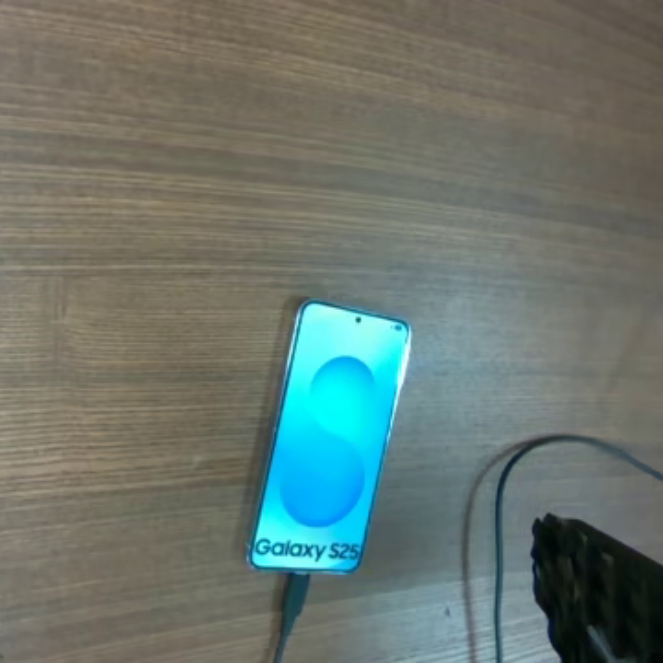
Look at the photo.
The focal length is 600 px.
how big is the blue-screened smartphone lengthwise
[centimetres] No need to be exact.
14 cm, roughly.

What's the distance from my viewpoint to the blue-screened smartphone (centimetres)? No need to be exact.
It's 32 cm away.

